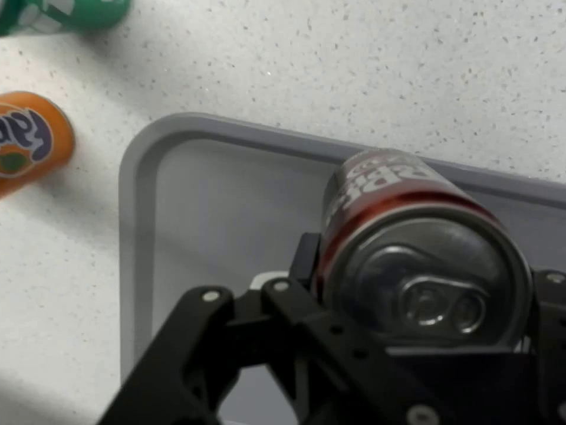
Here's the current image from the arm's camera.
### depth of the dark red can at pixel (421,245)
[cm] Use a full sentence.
The distance between the lens and the dark red can at pixel (421,245) is 12.3 centimetres.

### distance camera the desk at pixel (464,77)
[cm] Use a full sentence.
From the lens, the desk at pixel (464,77) is about 25.3 centimetres away.

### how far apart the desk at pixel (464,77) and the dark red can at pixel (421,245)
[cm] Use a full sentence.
The segment joining the desk at pixel (464,77) and the dark red can at pixel (421,245) has a length of 17.3 centimetres.

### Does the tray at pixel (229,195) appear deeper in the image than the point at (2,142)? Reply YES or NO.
YES

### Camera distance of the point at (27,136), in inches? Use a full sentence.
In this image, the depth of the point at (27,136) is roughly 10.4 inches.

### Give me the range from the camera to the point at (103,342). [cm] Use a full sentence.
The point at (103,342) has a depth from the camera of 38.8 centimetres.

